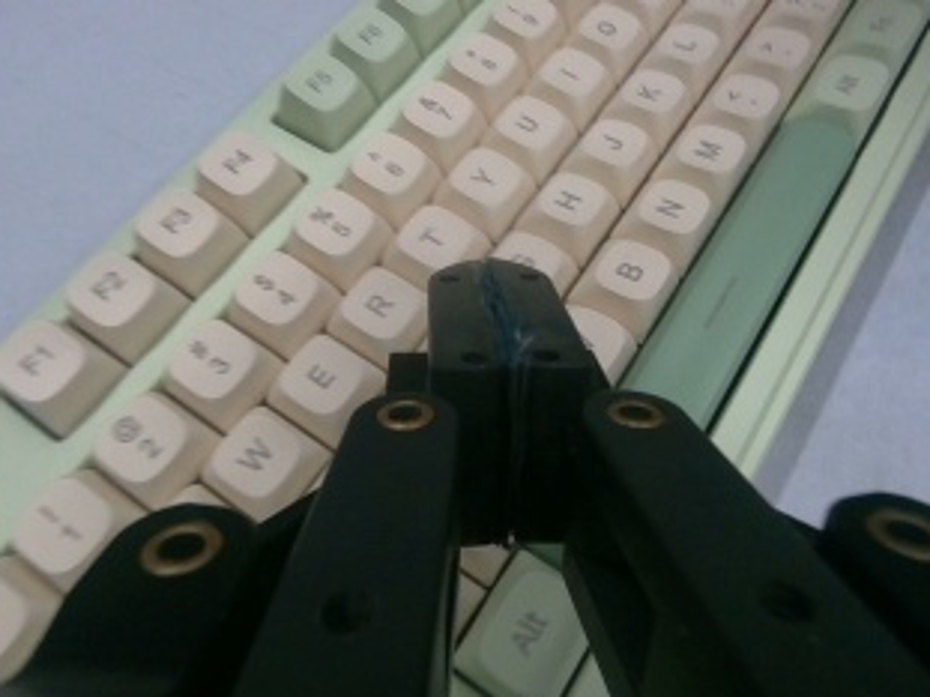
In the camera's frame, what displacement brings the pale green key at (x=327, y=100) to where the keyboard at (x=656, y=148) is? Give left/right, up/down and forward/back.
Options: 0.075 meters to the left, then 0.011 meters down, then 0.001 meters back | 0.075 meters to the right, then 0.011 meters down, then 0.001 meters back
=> 0.075 meters to the right, then 0.011 meters down, then 0.001 meters back
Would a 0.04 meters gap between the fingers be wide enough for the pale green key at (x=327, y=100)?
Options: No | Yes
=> Yes
